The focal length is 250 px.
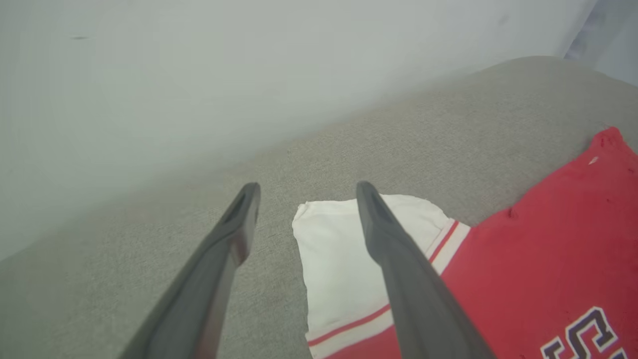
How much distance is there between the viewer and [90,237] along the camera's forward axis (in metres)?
0.277

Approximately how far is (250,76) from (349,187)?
0.870 ft

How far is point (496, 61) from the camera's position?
685 mm

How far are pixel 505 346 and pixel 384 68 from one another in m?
0.498

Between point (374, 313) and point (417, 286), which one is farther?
point (374, 313)

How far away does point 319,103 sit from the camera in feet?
1.659

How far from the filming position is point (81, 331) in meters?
0.199

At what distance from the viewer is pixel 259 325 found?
0.625ft

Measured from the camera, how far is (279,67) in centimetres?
42.2

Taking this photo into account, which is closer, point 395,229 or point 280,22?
point 395,229

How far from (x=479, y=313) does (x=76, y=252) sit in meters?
0.408

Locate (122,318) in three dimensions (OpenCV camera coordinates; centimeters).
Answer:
(-17.1, 13.0, 20.4)

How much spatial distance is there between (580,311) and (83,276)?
44.9 cm

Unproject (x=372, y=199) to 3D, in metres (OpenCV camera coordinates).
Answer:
(0.020, 0.011, 0.092)

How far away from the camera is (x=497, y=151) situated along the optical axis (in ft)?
0.969

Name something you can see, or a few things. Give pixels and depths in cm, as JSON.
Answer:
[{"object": "wall", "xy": [149, 74], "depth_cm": 34.3}]

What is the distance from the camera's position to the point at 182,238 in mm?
258

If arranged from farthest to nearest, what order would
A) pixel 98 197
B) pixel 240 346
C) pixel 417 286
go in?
1. pixel 98 197
2. pixel 240 346
3. pixel 417 286
